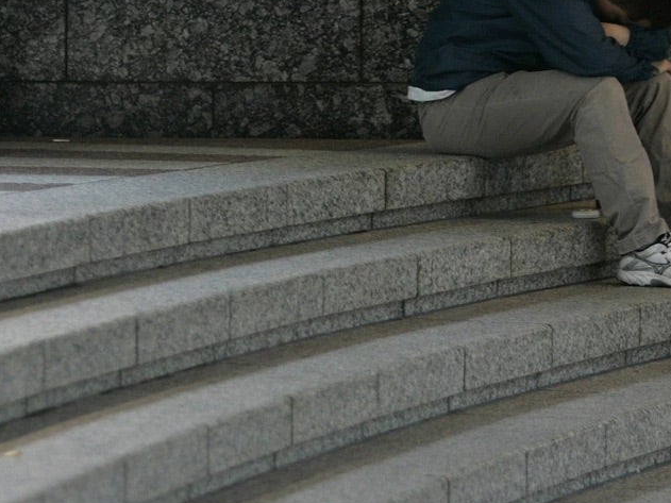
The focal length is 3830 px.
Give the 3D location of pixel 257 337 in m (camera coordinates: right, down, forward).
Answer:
(-0.24, 0.26, 11.70)

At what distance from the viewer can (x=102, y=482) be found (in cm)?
902

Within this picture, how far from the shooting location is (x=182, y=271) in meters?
12.1

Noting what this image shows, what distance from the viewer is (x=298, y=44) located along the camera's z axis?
1672 cm

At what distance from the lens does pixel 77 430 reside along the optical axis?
9.61 meters

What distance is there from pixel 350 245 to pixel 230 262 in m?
0.86

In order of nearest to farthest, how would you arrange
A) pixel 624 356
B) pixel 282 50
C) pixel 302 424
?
pixel 302 424, pixel 624 356, pixel 282 50

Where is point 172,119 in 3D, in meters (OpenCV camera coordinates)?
(-0.72, -0.58, 16.86)

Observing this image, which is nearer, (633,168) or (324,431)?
(324,431)

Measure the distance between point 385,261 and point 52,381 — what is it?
2.84m

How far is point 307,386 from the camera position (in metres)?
10.7

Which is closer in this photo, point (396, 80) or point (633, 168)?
point (633, 168)

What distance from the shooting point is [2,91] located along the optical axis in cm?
1691

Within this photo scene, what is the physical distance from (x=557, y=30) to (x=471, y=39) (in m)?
0.64

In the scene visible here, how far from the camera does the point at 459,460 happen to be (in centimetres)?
1082

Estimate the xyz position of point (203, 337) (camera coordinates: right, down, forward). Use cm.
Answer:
(-38, 25, 1115)

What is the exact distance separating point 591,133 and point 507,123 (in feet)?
1.76

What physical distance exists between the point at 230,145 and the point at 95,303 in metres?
5.33

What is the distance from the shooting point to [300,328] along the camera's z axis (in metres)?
12.1

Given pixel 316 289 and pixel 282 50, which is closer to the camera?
pixel 316 289

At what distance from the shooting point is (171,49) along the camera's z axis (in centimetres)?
1674

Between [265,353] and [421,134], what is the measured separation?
17.7ft

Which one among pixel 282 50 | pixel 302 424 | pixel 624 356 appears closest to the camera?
pixel 302 424
